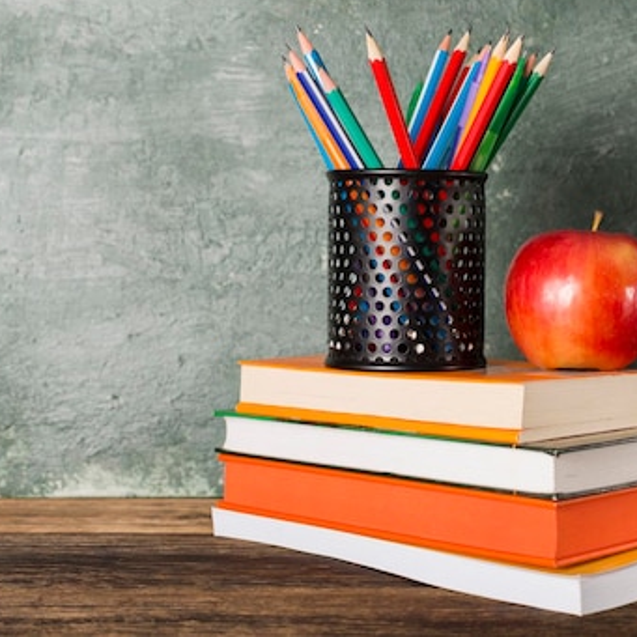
From this vantage point, how far off is the top book seen at column 460, row 400? Answer in cm.
94.5 cm
From this vantage point, how far off is the red apple? Answer in cm.
99.6 cm
From this vantage point, how far off is the orange book cover? Answer in cm.
91.7 cm
From this vantage point, how far off is the bottom book seen at column 531, row 580? Answer in cm.
89.5 cm
From this vantage point, how far off is the metal mesh cup? Answer in cm.
101.3 cm
From this vantage point, how far off is the red pencil seen at column 391, row 103? Answer in cm.
100.7 cm
Could you tell me the width of the red pencil seen at column 391, row 103? Answer in cm.
0.7 cm
Jaw opening for the metal mesh cup? Answer in cm.
7.8 cm
